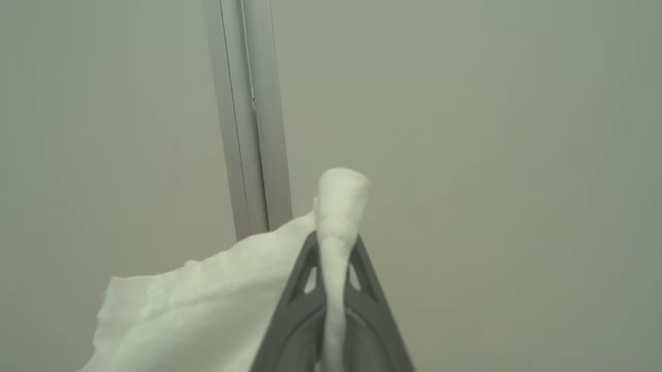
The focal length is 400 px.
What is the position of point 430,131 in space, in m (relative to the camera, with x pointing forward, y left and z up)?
(0.420, -0.102, 0.057)

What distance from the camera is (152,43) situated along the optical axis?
0.466 metres

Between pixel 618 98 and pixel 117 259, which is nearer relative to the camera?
pixel 618 98

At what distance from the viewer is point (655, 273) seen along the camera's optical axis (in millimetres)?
394

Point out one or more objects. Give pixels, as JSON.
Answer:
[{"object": "white sleeve", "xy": [190, 332]}]

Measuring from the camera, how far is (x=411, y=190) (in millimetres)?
432

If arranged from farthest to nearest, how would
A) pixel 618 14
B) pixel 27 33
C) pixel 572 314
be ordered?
pixel 27 33
pixel 572 314
pixel 618 14

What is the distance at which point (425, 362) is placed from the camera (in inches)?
17.86

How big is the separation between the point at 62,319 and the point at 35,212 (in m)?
0.155

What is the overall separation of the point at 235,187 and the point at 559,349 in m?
0.405

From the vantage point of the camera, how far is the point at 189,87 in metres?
0.466

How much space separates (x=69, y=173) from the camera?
510 mm

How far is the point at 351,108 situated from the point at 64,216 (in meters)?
0.408

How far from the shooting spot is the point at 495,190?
0.414 m

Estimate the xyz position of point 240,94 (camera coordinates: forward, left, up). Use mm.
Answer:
(457, 104, 104)

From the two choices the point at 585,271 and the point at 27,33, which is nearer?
the point at 585,271

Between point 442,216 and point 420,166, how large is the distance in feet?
0.193

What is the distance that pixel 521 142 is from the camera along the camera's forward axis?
40.4 centimetres
